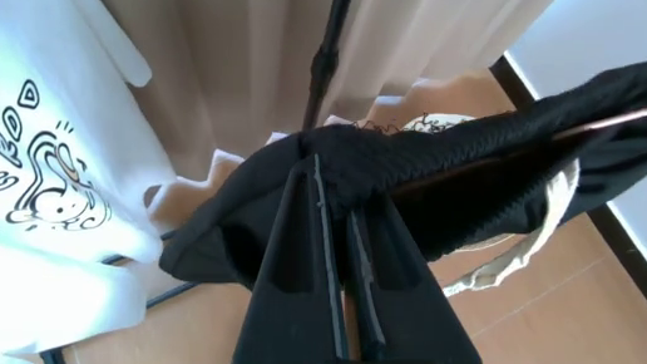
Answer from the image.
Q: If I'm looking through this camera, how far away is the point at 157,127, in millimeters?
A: 807
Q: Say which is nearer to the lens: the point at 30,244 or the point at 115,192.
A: point at 30,244
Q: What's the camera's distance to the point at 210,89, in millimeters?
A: 928
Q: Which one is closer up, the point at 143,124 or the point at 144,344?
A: point at 143,124
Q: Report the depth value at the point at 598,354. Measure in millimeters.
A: 1236
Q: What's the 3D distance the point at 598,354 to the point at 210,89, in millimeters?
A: 1334
